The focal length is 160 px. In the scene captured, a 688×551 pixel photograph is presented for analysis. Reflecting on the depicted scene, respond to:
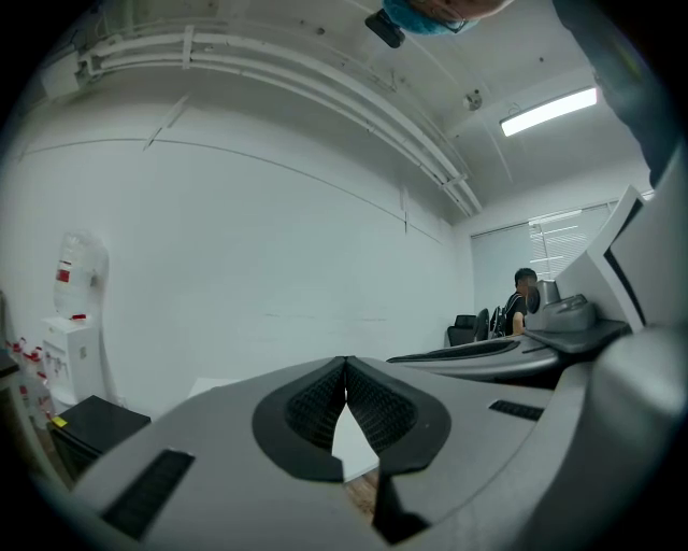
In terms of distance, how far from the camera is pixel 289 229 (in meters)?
1.037

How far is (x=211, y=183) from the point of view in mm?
782

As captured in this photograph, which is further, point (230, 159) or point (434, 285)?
point (434, 285)

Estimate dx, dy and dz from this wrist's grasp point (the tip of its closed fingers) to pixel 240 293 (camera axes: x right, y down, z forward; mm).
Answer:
(-607, 40, 734)

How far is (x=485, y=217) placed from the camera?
198.7 cm

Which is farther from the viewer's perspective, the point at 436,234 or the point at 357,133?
the point at 436,234

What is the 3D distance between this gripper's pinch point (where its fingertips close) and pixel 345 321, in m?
1.106

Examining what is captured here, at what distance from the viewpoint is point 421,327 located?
5.480 feet

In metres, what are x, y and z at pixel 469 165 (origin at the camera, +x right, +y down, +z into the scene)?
(2.159, -1.933, 2.058)

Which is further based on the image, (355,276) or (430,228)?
(430,228)

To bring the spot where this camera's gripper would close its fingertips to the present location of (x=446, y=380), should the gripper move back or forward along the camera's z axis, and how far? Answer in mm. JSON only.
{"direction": "back", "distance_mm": 44}

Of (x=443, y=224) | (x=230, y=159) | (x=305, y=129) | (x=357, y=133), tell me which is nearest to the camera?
(x=230, y=159)

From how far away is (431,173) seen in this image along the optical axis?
1.563m

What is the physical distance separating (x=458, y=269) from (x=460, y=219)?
2.901 feet

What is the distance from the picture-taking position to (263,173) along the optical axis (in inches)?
38.11

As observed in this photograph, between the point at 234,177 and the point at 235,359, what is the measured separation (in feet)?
3.793

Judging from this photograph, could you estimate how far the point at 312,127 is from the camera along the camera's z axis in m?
1.231

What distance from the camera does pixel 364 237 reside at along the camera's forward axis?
1368mm

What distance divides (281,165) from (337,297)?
108.7cm

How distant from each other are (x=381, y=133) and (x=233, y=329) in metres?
1.918

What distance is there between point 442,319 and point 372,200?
5.630 ft

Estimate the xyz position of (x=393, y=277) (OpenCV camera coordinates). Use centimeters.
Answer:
(47.5, 0.0, 150.4)

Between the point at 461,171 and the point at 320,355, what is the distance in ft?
10.482

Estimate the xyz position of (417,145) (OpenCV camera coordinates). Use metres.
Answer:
(0.747, -1.333, 1.301)

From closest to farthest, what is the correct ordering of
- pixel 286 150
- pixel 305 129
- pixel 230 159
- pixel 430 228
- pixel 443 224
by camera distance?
pixel 230 159
pixel 286 150
pixel 305 129
pixel 430 228
pixel 443 224

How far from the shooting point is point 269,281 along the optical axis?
940mm

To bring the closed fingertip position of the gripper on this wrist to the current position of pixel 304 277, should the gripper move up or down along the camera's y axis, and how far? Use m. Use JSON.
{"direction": "up", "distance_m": 0.053}
